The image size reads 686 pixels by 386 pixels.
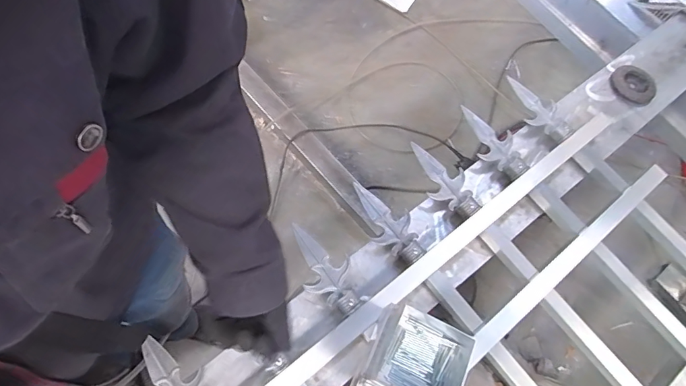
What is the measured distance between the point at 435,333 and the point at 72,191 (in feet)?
1.624

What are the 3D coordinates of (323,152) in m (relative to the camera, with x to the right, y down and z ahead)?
(-0.062, -0.129, 1.407)

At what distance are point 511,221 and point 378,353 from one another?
35.9 centimetres

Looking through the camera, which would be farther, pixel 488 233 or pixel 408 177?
pixel 408 177

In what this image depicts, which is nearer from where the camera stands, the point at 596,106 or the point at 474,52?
the point at 596,106

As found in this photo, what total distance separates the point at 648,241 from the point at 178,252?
1499 millimetres

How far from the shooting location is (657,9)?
1021mm

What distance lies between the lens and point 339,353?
2.180 feet

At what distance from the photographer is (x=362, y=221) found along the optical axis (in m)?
1.371

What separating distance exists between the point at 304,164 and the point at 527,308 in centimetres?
89.1

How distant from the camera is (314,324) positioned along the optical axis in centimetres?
68.2

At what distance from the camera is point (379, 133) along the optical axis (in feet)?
4.982

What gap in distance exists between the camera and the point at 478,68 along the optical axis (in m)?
1.602

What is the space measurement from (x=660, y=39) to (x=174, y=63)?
1076 mm

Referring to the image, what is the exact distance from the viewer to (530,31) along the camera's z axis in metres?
1.612

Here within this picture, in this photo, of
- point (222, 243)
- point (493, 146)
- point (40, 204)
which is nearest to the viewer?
point (40, 204)

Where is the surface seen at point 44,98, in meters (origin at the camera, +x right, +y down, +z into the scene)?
(-0.136, -0.043, 0.199)

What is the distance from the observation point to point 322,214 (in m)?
1.431

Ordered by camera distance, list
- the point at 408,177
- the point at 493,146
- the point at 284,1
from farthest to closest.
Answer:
the point at 284,1, the point at 408,177, the point at 493,146

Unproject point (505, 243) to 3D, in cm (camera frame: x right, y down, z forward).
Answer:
(27.1, 8.5, 73.1)

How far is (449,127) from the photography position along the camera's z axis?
1.540 m

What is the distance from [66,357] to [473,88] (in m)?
1.490

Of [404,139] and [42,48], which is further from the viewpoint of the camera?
[404,139]
